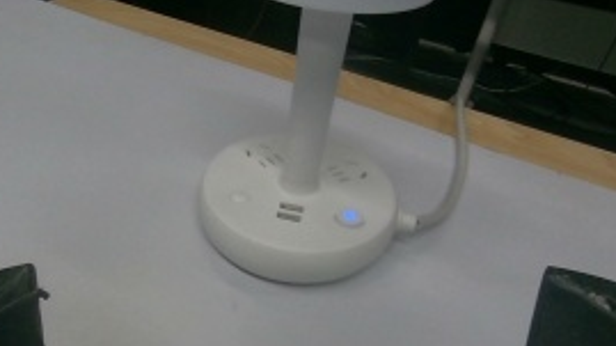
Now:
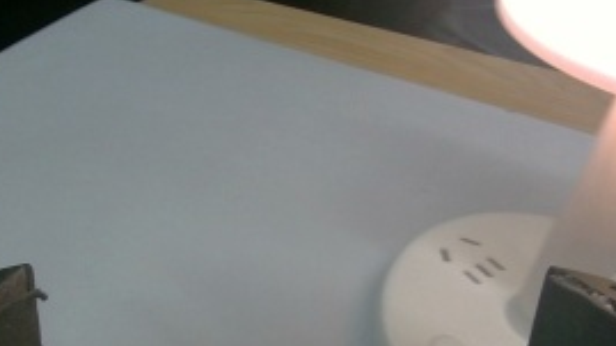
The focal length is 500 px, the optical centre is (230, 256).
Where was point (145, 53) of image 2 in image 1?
[46, 36]
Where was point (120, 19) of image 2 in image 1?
[25, 10]
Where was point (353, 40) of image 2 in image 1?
[217, 43]
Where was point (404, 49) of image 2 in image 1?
[253, 52]
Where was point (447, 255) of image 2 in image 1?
[249, 154]
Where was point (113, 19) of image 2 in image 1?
[19, 9]
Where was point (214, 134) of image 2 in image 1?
[100, 93]
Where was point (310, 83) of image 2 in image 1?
[178, 65]
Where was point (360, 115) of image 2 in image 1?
[212, 87]
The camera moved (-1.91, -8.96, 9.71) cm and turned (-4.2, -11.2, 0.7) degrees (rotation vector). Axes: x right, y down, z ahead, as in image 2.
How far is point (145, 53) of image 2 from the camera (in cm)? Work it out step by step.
Same point in image 1: (46, 36)
Lens distortion: small
Without the rotation = (46, 36) rotated by (4.2, 11.2, -0.7) degrees = (144, 5)
Disparity in y = 5 - 53 = -48 px
Pixels from centre = 5 - 256 = -251 px
Depth = (focal length * move down - pixels from centre * move ahead) / disparity = (500 * (-8.96) - (-251) * 9.71) / (-48) = (-4480 - (-2437.21)) / (-48) = -2042.79 / (-48) = 42.6 cm
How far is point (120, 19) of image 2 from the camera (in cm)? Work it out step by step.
Same point in image 1: (25, 10)
Lens distortion: small
Without the rotation = (25, 10) rotated by (4.2, 11.2, -0.7) degrees = (123, -19)
Disparity in y = -19 - 19 = -38 px
Pixels from centre = -19 - 256 = -275 px
Depth = (focal length * move down - pixels from centre * move ahead) / disparity = (500 * (-8.96) - (-275) * 9.71) / (-38) = (-4480 - (-2670.25)) / (-38) = -1809.75 / (-38) = 47.6 cm
